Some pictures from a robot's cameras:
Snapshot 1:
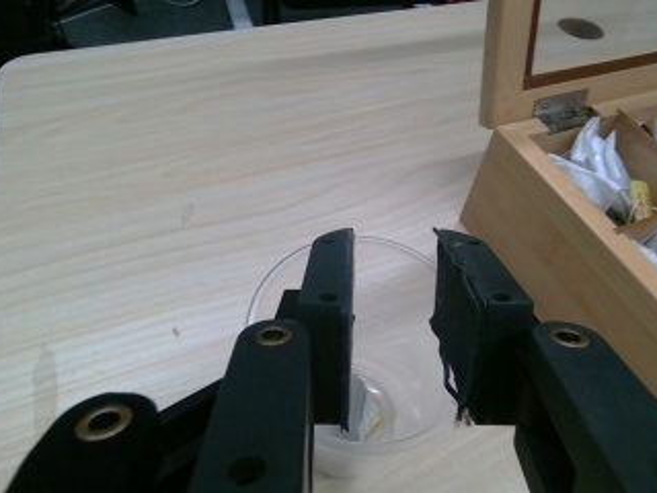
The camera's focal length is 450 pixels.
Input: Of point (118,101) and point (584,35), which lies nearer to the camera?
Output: Point (584,35) sits closer.
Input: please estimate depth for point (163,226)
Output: Roughly 0.274 m from the viewpoint.
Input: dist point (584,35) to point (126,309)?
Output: They're about 0.287 m apart.
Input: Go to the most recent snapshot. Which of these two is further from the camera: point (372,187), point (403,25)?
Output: Point (403,25) is the farther one.
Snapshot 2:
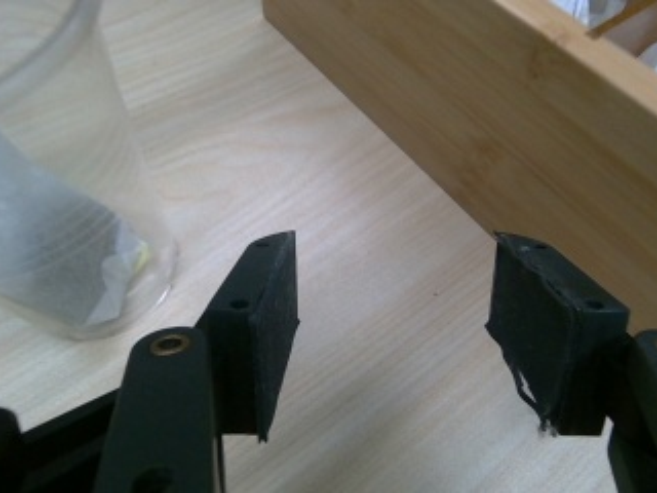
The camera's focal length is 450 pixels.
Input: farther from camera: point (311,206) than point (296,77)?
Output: No
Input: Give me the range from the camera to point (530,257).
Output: It's 0.085 m away.
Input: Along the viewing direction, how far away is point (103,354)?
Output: Point (103,354) sits about 0.139 m away.
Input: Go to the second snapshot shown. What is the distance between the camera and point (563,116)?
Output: Around 0.112 m.
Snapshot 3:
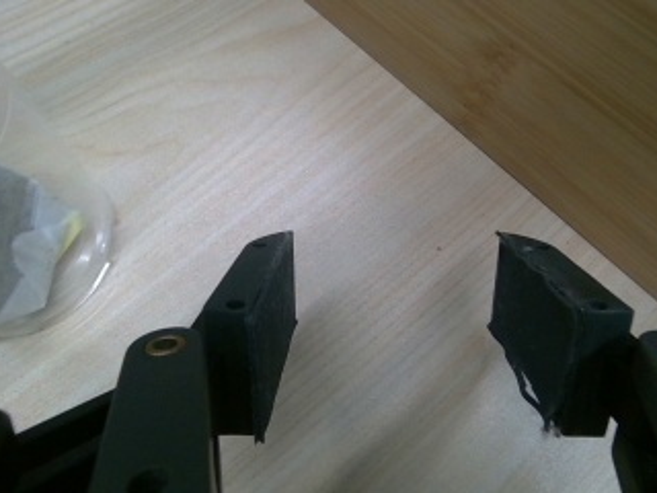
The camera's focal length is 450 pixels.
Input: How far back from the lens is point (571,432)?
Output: Approximately 0.073 m.
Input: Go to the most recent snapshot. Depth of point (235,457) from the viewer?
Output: About 0.102 m.
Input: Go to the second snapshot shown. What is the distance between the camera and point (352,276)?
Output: Estimated at 0.153 m.
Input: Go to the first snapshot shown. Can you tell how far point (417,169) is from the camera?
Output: Close to 0.315 m.
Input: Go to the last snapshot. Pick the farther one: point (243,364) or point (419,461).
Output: Farther: point (419,461)
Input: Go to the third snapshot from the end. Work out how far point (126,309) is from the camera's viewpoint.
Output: I'd say 0.240 m.
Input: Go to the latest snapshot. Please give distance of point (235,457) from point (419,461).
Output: About 0.042 m apart.
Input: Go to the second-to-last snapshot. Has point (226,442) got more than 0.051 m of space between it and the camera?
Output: Yes
